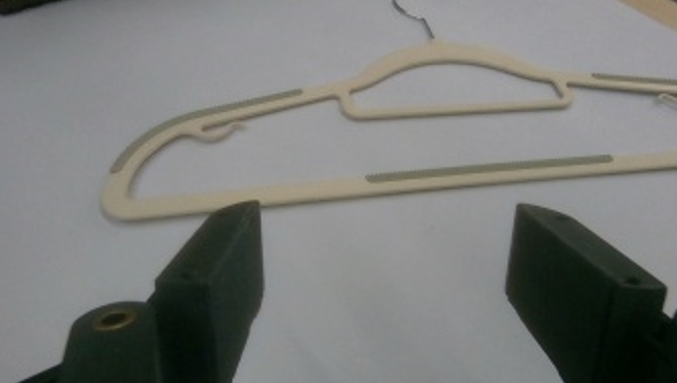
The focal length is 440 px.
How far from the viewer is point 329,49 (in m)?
0.313

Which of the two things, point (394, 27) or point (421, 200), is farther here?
point (394, 27)

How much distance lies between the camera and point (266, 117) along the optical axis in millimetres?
270

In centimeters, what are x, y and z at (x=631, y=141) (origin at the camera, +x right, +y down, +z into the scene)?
(18.4, -3.1, 27.4)

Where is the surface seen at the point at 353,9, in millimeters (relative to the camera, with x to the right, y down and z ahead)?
(12, -142, 348)

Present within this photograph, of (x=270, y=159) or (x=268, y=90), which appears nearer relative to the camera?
(x=270, y=159)

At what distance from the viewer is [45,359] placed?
0.179 meters

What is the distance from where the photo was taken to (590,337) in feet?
0.238

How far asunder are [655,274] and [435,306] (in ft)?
0.382

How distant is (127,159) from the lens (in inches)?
9.47

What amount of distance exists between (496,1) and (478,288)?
26.8 cm

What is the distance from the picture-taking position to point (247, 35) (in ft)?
1.047

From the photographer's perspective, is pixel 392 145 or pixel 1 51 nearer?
pixel 392 145

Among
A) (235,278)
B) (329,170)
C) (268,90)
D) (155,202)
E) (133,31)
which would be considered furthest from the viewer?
(133,31)

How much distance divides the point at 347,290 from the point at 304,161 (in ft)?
0.265

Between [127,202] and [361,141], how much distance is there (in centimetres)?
13.1

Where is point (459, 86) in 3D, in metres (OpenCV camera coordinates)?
(0.082, -0.071, 0.298)

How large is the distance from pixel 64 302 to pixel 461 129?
229 millimetres

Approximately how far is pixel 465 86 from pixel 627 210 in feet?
0.407

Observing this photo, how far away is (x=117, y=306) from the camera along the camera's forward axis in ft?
0.225

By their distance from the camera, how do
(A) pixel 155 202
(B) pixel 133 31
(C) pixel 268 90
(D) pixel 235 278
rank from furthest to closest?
(B) pixel 133 31
(C) pixel 268 90
(A) pixel 155 202
(D) pixel 235 278

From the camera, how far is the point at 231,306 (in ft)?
0.254

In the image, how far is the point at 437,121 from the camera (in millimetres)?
276
